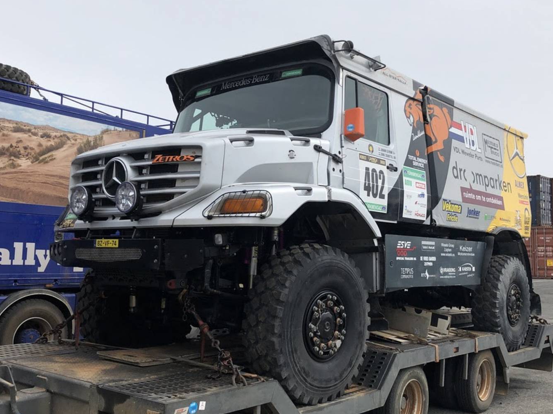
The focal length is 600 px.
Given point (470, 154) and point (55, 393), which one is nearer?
point (55, 393)

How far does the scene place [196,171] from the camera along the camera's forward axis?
4.23m

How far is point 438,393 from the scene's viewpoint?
6851mm

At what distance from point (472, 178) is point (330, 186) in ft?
10.4

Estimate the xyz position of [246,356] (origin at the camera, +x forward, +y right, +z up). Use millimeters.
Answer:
(4161, -207, -1033)

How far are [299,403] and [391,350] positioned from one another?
130 cm

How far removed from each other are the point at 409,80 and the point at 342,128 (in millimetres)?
1610

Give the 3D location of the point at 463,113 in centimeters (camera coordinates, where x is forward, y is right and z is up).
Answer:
(723, 226, 113)

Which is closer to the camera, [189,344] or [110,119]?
[189,344]

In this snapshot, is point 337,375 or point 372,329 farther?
point 372,329

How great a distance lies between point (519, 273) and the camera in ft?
25.2

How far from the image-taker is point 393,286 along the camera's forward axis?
18.0 feet

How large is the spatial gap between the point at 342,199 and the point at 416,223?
5.52ft

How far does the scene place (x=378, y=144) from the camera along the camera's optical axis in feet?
18.0

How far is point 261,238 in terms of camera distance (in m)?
4.28

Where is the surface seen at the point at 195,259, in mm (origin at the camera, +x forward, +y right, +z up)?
(4028, -539, -346)

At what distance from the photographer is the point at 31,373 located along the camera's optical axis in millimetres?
4075

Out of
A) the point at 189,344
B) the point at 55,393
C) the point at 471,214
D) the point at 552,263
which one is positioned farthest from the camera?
the point at 552,263

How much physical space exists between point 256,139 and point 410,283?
226 centimetres

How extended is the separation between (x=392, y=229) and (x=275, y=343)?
8.06 ft

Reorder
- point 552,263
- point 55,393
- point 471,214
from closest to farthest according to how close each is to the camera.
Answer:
1. point 55,393
2. point 471,214
3. point 552,263

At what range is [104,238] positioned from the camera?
4533mm

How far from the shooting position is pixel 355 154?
16.8 ft
